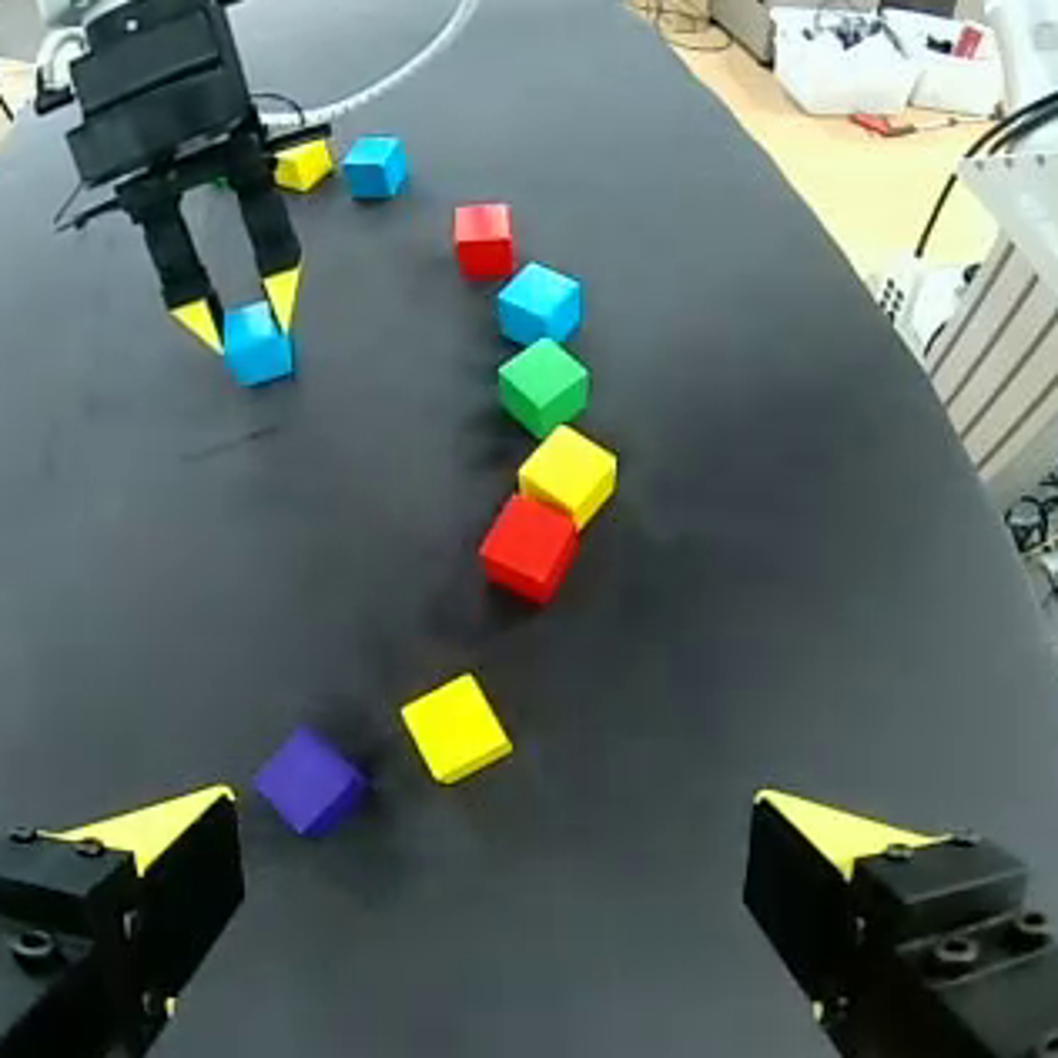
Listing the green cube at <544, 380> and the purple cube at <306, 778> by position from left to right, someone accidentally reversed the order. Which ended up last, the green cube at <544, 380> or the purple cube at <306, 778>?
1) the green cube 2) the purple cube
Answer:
2) the purple cube
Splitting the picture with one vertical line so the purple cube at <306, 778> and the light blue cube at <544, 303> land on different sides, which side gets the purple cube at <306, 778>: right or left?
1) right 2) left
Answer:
2) left
